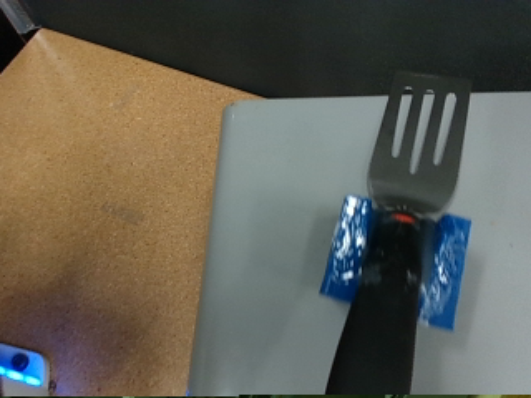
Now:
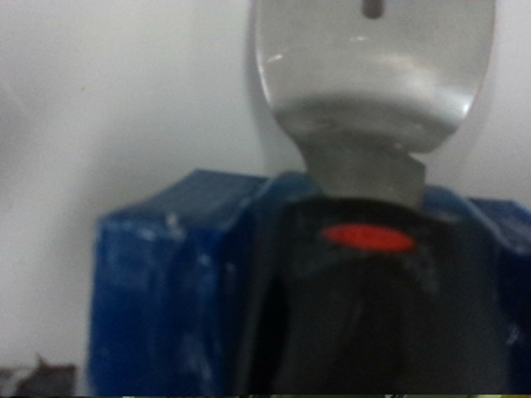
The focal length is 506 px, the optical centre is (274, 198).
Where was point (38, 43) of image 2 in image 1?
[266, 137]
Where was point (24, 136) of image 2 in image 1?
[261, 175]
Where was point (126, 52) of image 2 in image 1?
[305, 145]
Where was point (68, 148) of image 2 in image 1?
[280, 181]
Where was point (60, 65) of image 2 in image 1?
[276, 148]
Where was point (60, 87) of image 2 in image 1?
[276, 156]
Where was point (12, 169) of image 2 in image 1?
[256, 187]
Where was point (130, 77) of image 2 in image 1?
[306, 155]
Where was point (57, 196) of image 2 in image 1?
[275, 200]
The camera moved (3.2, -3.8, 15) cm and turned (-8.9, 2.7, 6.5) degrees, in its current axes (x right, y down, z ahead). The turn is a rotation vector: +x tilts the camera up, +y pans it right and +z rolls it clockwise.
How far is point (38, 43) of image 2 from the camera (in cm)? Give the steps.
In image 1: (266, 137)
Lens distortion: small
With the camera's turn undone = (266, 137) rotated by (8.9, -2.7, -6.5) degrees = (230, 58)
Shift in x = 230 - 38 = 192 px
Pixels from centre = 230 - 274 = -44 px
Depth = (focal length · move right - pixels from centre · move ahead) / shift = (506 · 3.2 - (-44) · 15) / 192 = (1619.2 - (-660)) / 192 = 2279.2 / 192 = 11.9 cm
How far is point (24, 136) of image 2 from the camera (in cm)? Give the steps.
In image 1: (261, 175)
Lens distortion: small
With the camera's turn undone = (261, 175) rotated by (8.9, -2.7, -6.5) degrees = (230, 98)
Shift in x = 230 - 24 = 206 px
Pixels from centre = 230 - 274 = -44 px
Depth = (focal length · move right - pixels from centre · move ahead) / shift = (506 · 3.2 - (-44) · 15) / 206 = (1619.2 - (-660)) / 206 = 2279.2 / 206 = 11.1 cm
